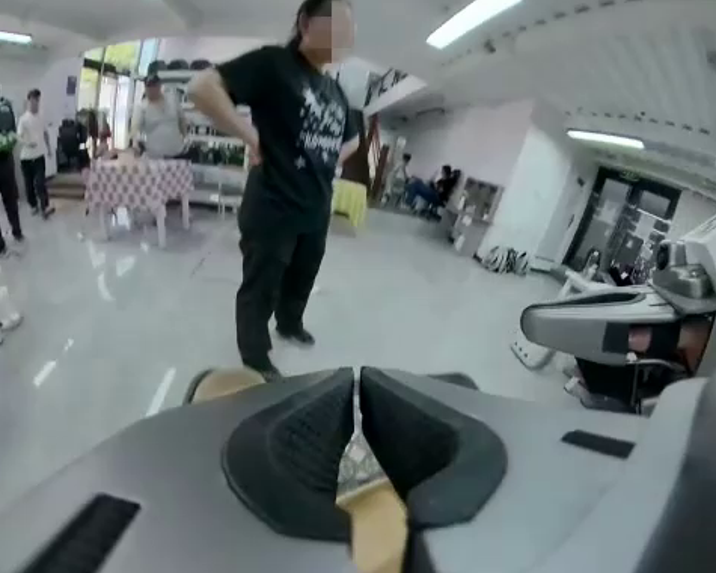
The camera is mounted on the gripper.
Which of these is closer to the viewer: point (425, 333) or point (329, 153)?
Point (329, 153) is closer to the camera.

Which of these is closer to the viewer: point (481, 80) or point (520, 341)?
Point (520, 341) is closer to the camera.

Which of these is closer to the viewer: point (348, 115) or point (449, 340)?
Point (348, 115) is closer to the camera.

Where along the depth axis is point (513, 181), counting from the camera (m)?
About 2.94m.

